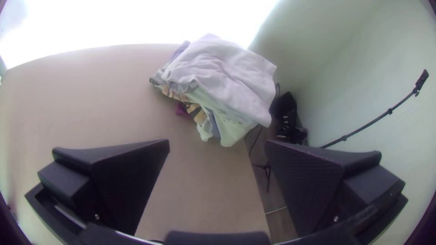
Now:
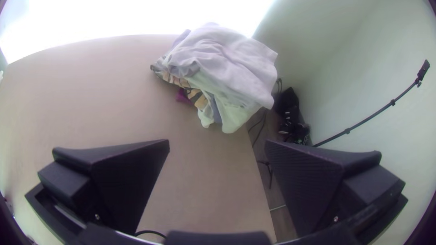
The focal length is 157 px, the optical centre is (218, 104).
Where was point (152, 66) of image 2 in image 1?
[151, 79]
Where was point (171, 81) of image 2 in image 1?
[170, 95]
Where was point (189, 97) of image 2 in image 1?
[188, 112]
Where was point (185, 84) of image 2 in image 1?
[184, 98]
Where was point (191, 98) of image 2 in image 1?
[191, 113]
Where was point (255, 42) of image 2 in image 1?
[253, 56]
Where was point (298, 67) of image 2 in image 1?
[296, 72]
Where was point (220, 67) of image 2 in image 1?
[219, 85]
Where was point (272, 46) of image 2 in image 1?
[271, 55]
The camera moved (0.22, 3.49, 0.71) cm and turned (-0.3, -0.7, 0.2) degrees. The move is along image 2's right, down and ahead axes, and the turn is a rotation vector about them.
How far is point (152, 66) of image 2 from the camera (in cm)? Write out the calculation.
Match in image 1: (151, 79)
Lens distortion: too large to triangulate
Depth by eye ~ 40.6 cm
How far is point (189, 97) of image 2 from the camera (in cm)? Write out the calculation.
Match in image 1: (188, 112)
Lens distortion: small
Without the rotation = (188, 112) rotated by (0.3, 0.7, -0.2) degrees = (190, 111)
Disparity in y = 111 - 97 = 14 px
Pixels from centre = 111 - 104 = 7 px
Depth = (focal length * move down - pixels from centre * move ahead) / disparity = (157 * 3.49 - 7 * 0.71) / 14 = (547.93 - 4.97) / 14 = 542.96 / 14 = 38.8 cm
